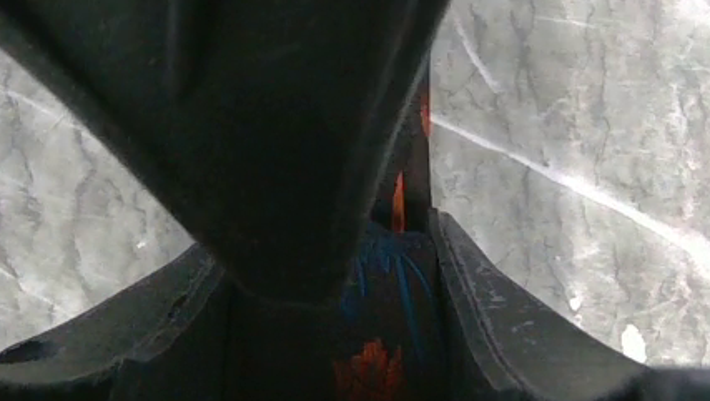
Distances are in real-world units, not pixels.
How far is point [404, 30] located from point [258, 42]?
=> 0.6 inches or so.
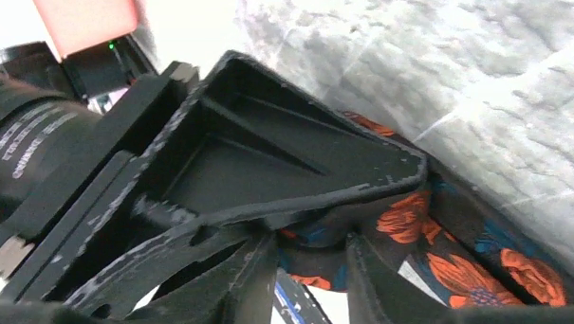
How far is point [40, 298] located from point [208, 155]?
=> 2.5 inches or so.
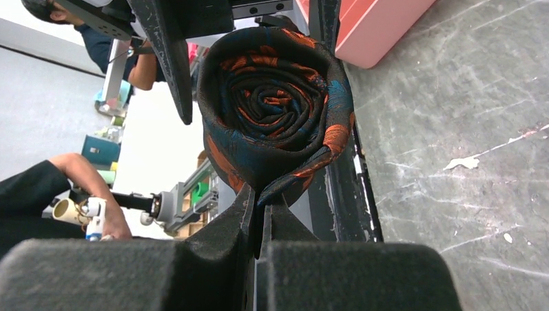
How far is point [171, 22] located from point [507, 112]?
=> 12.6 inches or so.
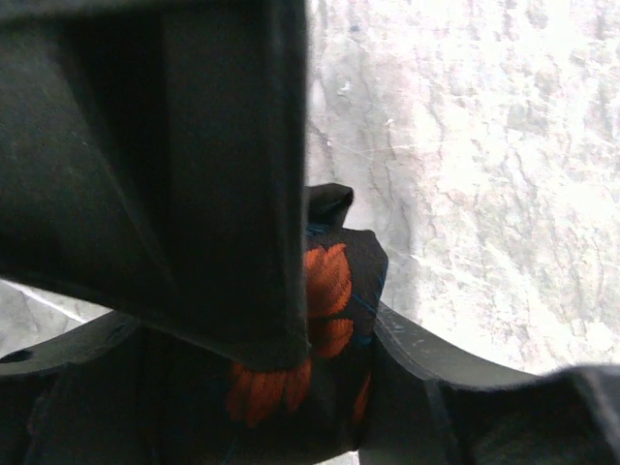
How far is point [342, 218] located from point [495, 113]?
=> 3.4 inches or so.
